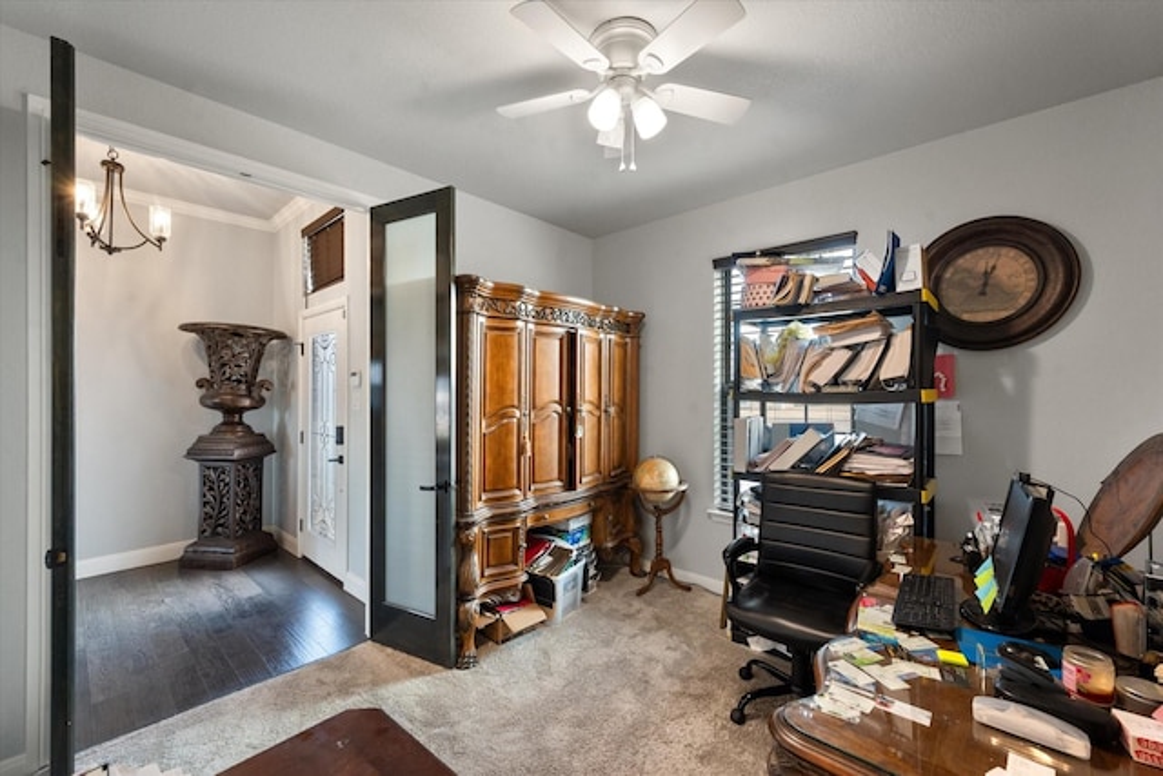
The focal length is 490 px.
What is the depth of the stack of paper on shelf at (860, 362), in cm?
235.9
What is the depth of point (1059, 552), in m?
1.55
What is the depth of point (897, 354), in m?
2.24
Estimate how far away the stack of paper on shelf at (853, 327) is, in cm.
238.7
